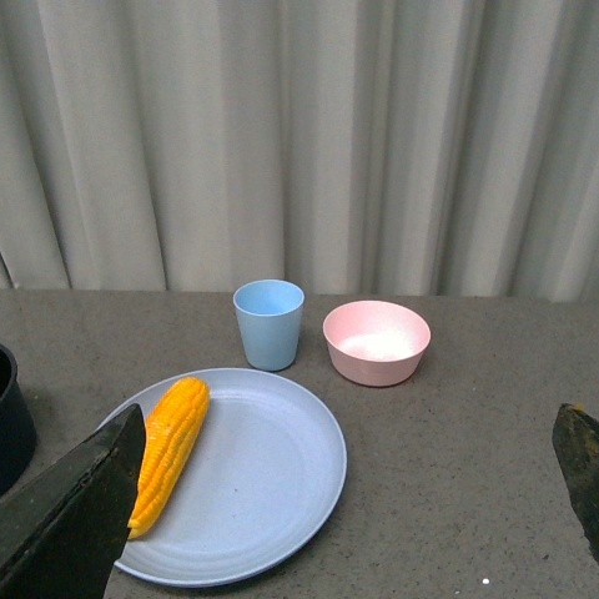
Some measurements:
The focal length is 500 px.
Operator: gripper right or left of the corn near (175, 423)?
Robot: right
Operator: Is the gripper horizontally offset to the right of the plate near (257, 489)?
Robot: yes
